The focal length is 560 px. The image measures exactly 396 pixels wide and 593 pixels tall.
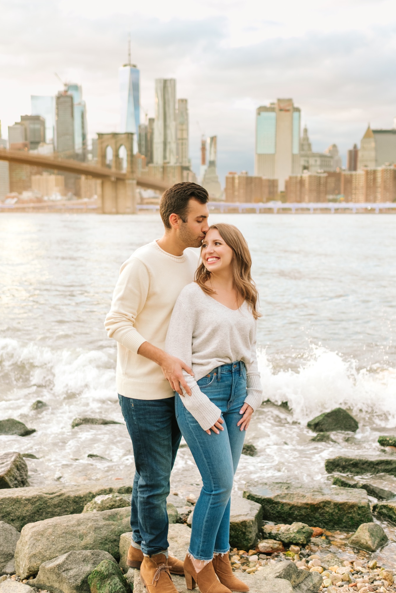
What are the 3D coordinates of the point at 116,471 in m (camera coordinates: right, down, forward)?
(-0.55, 1.19, 3.77)

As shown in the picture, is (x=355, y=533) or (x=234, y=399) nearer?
(x=234, y=399)

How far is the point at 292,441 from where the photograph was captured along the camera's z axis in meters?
4.63

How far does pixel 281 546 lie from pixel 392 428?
2.88 meters

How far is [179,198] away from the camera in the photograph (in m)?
1.93

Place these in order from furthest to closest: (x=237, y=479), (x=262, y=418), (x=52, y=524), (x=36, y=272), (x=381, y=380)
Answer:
(x=36, y=272), (x=381, y=380), (x=262, y=418), (x=237, y=479), (x=52, y=524)

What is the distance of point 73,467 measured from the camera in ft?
12.8

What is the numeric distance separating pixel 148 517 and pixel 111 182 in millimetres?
40081

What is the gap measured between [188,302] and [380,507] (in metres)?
2.03

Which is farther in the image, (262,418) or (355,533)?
(262,418)

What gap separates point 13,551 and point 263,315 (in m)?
9.70

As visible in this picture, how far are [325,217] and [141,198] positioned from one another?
99.3 feet

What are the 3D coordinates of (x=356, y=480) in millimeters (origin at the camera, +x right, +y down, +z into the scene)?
(1034, 1198, 3621)

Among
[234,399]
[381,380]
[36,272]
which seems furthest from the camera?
[36,272]

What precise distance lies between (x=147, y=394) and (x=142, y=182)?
36.7 metres

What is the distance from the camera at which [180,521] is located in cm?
278

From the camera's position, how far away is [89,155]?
43764 mm

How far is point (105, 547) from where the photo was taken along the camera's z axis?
243cm

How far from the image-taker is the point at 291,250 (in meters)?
27.9

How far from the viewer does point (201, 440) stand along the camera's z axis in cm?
184

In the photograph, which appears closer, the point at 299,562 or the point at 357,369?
the point at 299,562

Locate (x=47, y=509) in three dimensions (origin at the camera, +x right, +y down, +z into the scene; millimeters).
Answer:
(-781, 1107, 2886)

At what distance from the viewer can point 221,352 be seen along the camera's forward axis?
1872 millimetres
